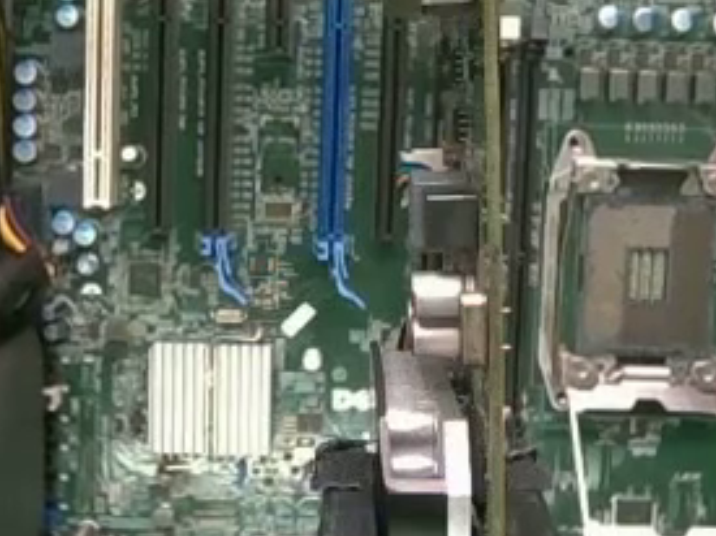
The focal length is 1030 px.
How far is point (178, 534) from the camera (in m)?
0.377
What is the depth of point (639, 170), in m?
0.369
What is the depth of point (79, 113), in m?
0.366
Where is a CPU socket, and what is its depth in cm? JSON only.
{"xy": [633, 331], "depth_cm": 37.5}
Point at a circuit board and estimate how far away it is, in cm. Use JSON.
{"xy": [251, 6], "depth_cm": 36.5}
